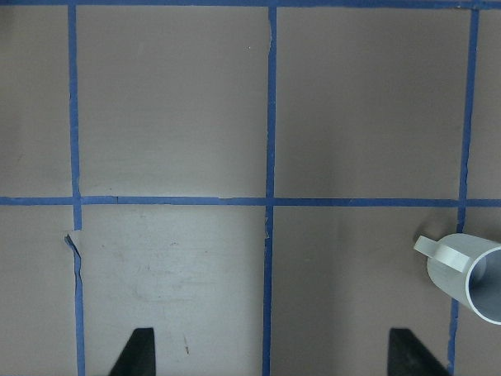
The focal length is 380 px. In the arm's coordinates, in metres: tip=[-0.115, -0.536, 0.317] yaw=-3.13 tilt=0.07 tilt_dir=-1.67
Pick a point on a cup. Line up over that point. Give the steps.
Cup: pixel (463, 260)
Where the gripper would land: (249, 233)
Offset right in the image ~ 0.220 m
Offset up in the image ~ -0.021 m
Image right, in the arm's axes = (cos(yaw), sin(yaw)) = (cos(-3.13), sin(-3.13)) = (-1.000, -0.012)
Image up, in the arm's axes = (-sin(yaw), cos(yaw)) = (0.012, -1.000)
Move = offset right * image right + offset up * image up = 0.220 * (-1.000, -0.012) + (-0.021) * (0.012, -1.000) = (-0.220, 0.018) m
Goal = tip + move = (-0.115, -0.536) + (-0.220, 0.018) = (-0.335, -0.518) m
Length of the move = sqrt((-0.220)**2 + 0.018**2) = 0.221 m
Already lined up (within 0.02 m)? 0.221 >= 0.02, so no
